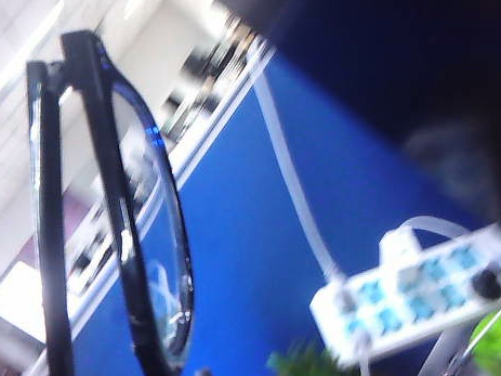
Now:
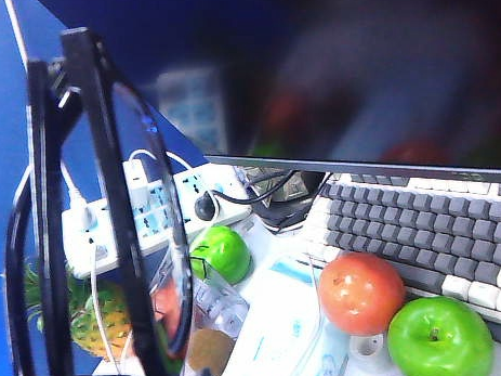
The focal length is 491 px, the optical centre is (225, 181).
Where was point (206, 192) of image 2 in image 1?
[486, 266]
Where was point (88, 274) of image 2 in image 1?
[354, 367]
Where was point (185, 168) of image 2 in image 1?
[447, 237]
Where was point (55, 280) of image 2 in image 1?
on the gripper
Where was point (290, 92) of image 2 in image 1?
out of view
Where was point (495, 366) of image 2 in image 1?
out of view
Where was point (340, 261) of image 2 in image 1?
out of view
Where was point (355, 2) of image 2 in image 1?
out of view
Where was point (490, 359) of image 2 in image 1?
out of view
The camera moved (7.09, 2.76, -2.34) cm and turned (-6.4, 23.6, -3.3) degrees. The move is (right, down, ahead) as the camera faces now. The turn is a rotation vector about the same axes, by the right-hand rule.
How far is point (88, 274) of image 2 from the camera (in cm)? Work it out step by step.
Same point in image 1: (354, 367)
Lens distortion: small
Without the rotation = (354, 367) rotated by (6.4, -23.6, 3.3) degrees = (138, 304)
Disparity in x = 138 - 88 = 50 px
Pixels from centre = 138 - 225 = -87 px
Depth = (focal length × move right - pixels from centre × move ahead) / disparity = (491 × 7.09 - (-87) × (-2.34)) / 50 = (3481.19 - 203.58) / 50 = 3277.61 / 50 = 65.6 cm
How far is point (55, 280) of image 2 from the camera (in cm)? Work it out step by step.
Same point in image 1: it moves with the camera, so can't triangulate
Estimated depth ≈ 8.8 cm
